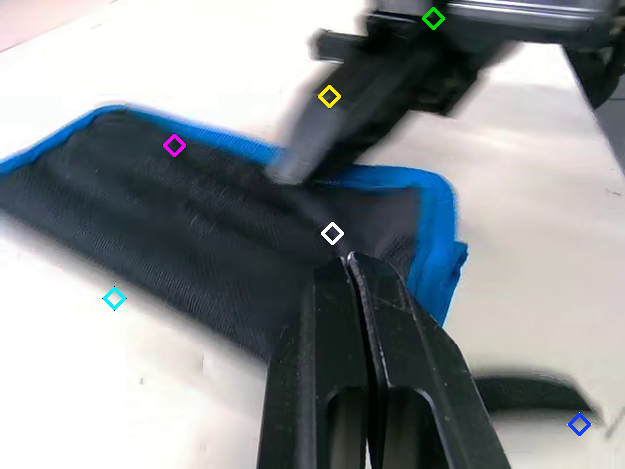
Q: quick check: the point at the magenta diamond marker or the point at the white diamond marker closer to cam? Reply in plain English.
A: Going with the point at the white diamond marker.
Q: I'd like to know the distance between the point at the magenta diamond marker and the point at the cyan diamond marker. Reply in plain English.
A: approx 7.4 centimetres
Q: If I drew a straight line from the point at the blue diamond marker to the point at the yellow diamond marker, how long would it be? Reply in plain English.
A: Somewhere around 12.0 centimetres.
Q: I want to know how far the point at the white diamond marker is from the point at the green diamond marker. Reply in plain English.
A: ~7.7 centimetres
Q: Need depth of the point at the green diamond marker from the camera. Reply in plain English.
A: I'd say 12.3 centimetres.
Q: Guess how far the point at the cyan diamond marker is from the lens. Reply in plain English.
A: Close to 12.7 centimetres.
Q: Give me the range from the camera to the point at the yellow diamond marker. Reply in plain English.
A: Depth: 11.8 centimetres.
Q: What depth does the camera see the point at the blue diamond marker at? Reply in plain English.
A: It's about 10.8 centimetres away.
